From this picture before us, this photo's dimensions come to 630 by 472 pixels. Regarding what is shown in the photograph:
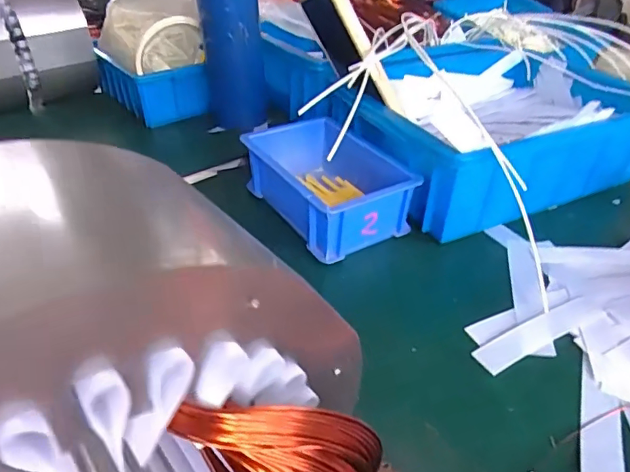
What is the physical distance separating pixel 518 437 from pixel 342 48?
371 mm

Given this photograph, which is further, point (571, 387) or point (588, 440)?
point (571, 387)

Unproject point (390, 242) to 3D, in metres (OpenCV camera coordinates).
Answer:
(0.063, 0.006, 0.410)

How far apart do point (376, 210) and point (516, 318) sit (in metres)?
0.13

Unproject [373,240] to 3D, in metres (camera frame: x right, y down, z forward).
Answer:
(0.048, 0.004, 0.402)

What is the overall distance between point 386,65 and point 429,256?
0.23 metres

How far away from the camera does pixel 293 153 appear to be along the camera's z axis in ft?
1.54

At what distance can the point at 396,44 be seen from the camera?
42.1 centimetres

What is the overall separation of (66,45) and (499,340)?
58.9 centimetres

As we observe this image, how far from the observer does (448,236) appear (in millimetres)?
403

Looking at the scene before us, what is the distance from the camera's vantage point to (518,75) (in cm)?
58.8

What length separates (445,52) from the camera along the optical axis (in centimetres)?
55.9

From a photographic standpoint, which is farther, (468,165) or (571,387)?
(468,165)

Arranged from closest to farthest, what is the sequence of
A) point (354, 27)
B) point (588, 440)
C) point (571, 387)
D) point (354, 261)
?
point (588, 440)
point (571, 387)
point (354, 261)
point (354, 27)

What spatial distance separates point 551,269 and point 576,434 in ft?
0.47

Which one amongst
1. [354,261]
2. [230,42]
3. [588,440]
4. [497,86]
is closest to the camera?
[588,440]

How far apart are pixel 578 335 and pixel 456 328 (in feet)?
0.26

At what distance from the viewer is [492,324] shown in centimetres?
33.4

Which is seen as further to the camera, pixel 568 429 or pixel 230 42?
pixel 230 42

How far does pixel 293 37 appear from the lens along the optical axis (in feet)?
2.08

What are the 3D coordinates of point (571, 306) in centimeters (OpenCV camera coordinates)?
(17.9, 4.9, 34.1)

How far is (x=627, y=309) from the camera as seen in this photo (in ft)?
1.11

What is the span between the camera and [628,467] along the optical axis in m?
0.25
